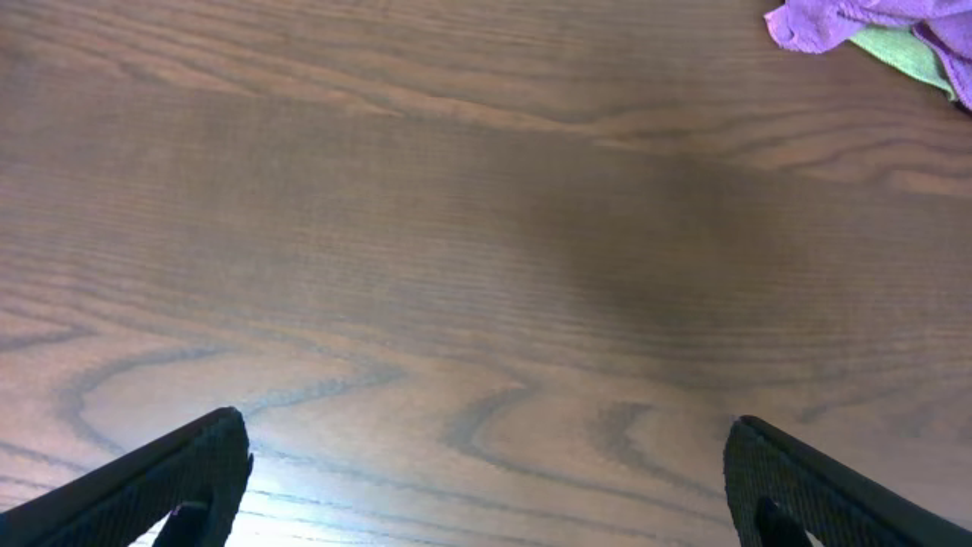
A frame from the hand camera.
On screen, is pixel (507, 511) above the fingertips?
nope
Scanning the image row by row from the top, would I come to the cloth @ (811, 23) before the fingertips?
yep
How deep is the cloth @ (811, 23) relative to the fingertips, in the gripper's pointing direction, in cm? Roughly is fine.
about 35 cm
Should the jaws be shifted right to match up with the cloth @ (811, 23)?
yep
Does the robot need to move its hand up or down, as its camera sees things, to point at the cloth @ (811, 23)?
up
